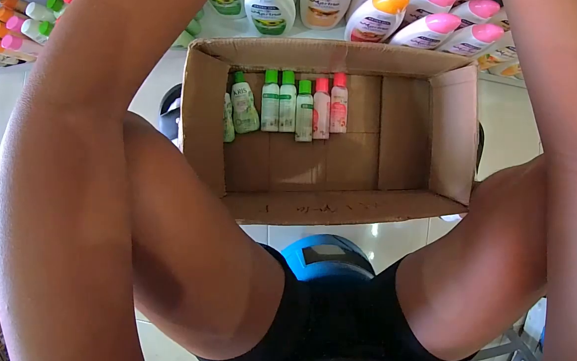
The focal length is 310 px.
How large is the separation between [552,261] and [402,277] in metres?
0.227

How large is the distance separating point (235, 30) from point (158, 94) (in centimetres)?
24.6

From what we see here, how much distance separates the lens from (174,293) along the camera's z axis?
209 mm

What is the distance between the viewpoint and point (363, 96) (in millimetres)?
660

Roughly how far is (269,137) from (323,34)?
252 mm

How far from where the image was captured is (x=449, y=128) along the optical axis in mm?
534

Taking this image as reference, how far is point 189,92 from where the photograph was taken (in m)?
0.464

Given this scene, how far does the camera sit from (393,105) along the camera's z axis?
2.104 ft

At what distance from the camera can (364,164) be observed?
683 millimetres

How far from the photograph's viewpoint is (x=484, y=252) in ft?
0.812

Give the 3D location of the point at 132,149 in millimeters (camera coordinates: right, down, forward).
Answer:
(-109, -19, 191)

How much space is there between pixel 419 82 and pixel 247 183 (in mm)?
466

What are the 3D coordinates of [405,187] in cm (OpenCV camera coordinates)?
(28.3, 2.0, 70.3)

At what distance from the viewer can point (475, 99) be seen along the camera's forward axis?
1.506 feet

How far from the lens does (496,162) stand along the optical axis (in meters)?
0.649

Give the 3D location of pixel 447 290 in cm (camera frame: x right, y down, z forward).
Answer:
(16.7, 12.5, 28.2)
